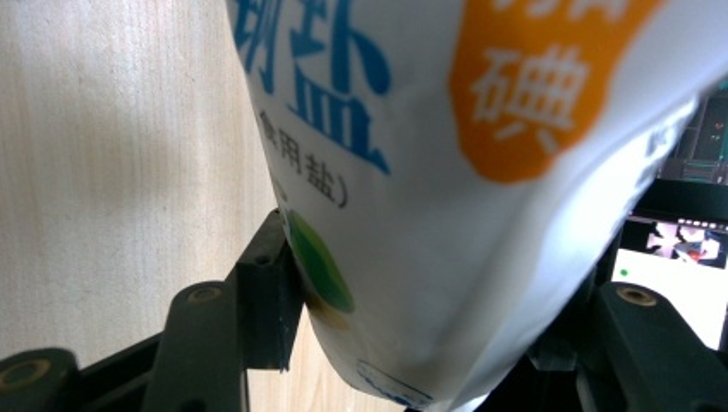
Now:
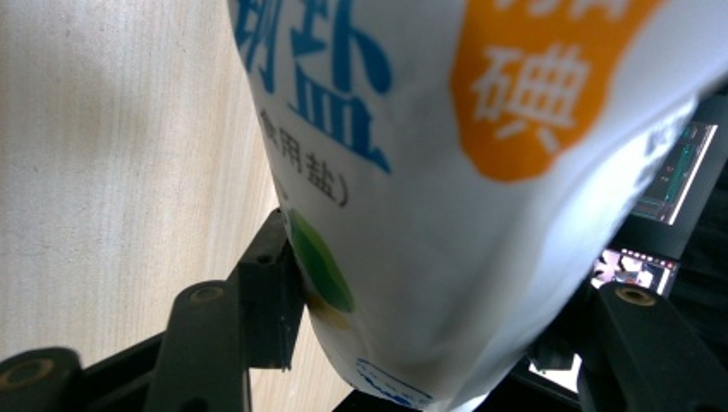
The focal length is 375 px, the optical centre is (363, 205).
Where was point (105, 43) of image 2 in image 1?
[117, 85]
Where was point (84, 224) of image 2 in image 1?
[120, 264]
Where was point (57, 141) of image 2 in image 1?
[84, 187]
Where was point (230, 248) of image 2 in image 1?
hidden
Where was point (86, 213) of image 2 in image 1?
[121, 254]
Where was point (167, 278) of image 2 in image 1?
hidden
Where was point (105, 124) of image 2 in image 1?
[127, 163]
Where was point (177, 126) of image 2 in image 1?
[197, 155]
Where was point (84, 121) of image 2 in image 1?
[107, 163]
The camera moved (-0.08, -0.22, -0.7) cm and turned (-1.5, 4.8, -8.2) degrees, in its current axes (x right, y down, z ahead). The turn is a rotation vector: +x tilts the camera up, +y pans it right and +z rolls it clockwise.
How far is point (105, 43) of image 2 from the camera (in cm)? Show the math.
Same point in image 1: (117, 85)
Lens distortion: small
Without the rotation = (117, 85) rotated by (1.5, -4.8, 8.2) degrees = (89, 28)
Disparity in x = 89 - 105 = -16 px
Pixels from centre = 89 - 363 = -274 px
Depth = (focal length × move right - pixels from centre × move ahead) / disparity = (375 × (-0.08) - (-274) × (-0.7)) / (-16) = (-30 - 191.8) / (-16) = -221.8 / (-16) = 13.9 cm
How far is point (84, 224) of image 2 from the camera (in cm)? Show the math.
Same point in image 1: (120, 264)
Lens distortion: small
Without the rotation = (120, 264) rotated by (1.5, -4.8, 8.2) degrees = (68, 218)
Disparity in x = 68 - 84 = -16 px
Pixels from centre = 68 - 363 = -295 px
Depth = (focal length × move right - pixels from centre × move ahead) / disparity = (375 × (-0.08) - (-295) × (-0.7)) / (-16) = (-30 - 206.5) / (-16) = -236.5 / (-16) = 14.8 cm
